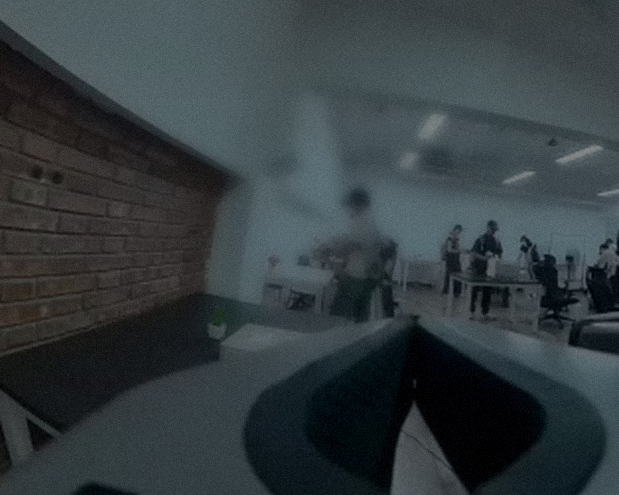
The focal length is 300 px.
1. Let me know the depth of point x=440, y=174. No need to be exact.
about 15 feet
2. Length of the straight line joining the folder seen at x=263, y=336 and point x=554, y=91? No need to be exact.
about 8 feet
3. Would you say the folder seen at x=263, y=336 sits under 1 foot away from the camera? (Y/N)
N
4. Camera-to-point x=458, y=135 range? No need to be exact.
about 13 feet
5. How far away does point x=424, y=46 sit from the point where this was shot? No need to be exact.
about 5 feet
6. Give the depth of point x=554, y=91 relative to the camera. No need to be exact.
about 5 feet
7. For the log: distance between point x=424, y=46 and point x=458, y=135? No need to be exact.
about 9 feet
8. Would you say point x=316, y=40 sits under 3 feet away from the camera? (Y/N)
N
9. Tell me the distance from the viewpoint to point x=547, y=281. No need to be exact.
about 12 feet
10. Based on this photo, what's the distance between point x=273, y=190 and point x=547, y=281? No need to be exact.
about 13 feet
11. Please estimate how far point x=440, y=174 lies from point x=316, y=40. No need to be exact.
about 12 feet
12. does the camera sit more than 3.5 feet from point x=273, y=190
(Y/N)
Y
